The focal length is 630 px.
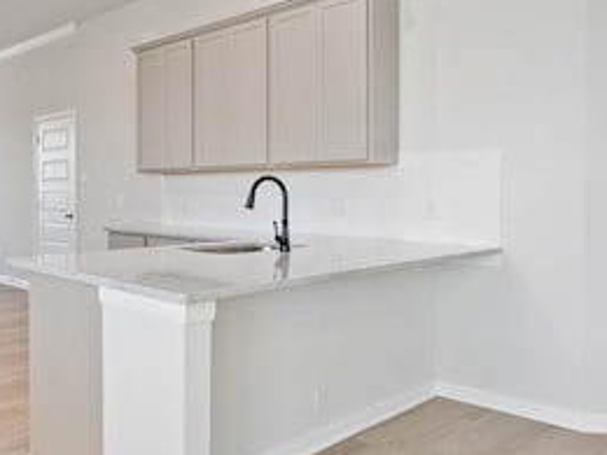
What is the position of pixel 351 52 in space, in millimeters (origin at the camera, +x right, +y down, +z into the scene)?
(241, -1004, 3708)

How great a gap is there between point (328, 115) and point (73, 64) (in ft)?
11.7

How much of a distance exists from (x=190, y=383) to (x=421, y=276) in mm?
2070

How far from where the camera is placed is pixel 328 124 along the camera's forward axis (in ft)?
12.6

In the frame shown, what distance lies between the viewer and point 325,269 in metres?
2.49

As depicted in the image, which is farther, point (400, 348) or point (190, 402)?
point (400, 348)

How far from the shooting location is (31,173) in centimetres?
686

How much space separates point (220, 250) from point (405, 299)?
1.01 meters

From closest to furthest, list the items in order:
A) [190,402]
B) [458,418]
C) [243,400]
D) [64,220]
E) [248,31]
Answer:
[190,402]
[243,400]
[458,418]
[248,31]
[64,220]

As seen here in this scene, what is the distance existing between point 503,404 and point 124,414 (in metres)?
2.27

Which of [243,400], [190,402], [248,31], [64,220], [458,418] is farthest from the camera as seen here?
[64,220]

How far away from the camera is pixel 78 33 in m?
6.09

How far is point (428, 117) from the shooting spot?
3.83 meters

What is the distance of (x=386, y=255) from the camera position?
307 cm

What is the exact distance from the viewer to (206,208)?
5.04 m

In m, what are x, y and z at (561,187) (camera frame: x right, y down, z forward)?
(1.22, -0.21, 3.49)

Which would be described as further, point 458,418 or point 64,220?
point 64,220

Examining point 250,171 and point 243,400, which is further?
point 250,171

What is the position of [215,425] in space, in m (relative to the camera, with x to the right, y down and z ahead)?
(-0.36, 0.76, 2.48)

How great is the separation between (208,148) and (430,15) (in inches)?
66.7

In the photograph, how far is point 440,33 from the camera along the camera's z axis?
3.77m

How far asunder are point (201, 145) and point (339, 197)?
1.11 meters

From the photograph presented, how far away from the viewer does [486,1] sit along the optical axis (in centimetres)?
363
